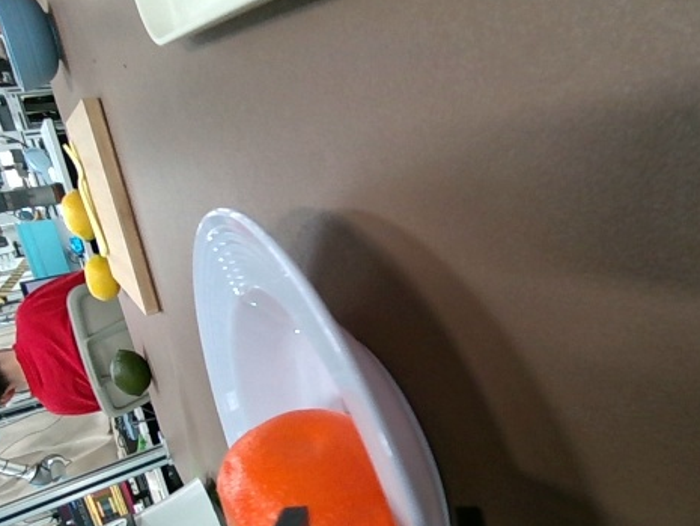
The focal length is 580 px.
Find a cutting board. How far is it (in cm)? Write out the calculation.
Location: (89, 136)
Endpoints: (80, 103), (140, 310)
Size in pixels = sqrt((140 - 80)**2 + (310 - 103)**2) = 216 px
Actual size ~ 23.7 cm
Distance from the camera = focal length * actual size / size in pixels = 580 * 23.7 / 216 = 63.6 cm
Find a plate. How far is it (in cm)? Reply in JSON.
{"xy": [280, 354], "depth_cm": 25.1}
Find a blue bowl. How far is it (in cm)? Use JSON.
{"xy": [32, 42], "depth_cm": 75.1}
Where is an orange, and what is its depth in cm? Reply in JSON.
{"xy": [303, 457], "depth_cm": 17.5}
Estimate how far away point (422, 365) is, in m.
0.182
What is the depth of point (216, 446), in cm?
60.6
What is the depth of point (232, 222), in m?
0.186
